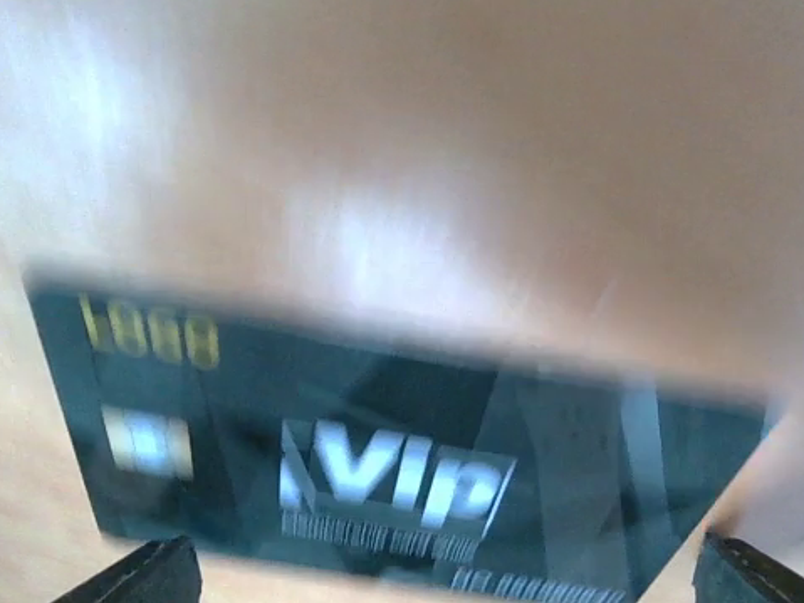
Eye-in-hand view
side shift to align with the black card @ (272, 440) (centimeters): 2.2 to the left
